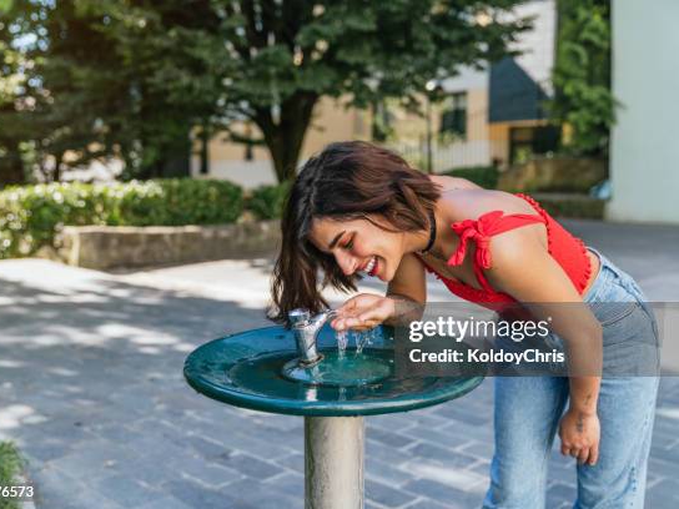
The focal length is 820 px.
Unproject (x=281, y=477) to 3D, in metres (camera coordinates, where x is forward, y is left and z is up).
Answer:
(3.99, 0.28, -1.09)

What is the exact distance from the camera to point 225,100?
1361 centimetres

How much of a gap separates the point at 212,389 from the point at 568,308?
0.94 meters

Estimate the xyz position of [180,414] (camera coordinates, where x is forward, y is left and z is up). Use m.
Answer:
(4.95, 0.96, -0.97)

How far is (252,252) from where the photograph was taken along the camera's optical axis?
481 inches

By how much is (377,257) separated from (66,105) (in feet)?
39.6

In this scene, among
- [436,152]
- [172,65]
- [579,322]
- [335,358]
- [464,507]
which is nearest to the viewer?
[579,322]

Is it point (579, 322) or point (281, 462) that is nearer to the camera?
point (579, 322)

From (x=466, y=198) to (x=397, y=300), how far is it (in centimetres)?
56

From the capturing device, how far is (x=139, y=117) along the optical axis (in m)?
13.6

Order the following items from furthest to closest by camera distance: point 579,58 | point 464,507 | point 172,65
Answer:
point 579,58, point 172,65, point 464,507

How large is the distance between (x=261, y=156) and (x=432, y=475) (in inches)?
916

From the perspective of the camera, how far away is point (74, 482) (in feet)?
12.9

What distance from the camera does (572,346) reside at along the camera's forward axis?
7.04 feet

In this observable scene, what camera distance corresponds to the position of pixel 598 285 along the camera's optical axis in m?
2.39

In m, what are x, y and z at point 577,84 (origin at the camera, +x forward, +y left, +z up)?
(16.35, -4.72, 3.39)

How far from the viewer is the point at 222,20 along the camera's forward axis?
42.6 ft

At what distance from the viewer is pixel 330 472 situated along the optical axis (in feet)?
7.81

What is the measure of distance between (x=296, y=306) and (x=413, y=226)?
50 centimetres

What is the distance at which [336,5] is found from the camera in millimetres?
11884

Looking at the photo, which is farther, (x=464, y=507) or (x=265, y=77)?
(x=265, y=77)

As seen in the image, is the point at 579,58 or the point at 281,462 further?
the point at 579,58

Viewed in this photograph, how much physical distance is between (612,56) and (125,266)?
1064 cm
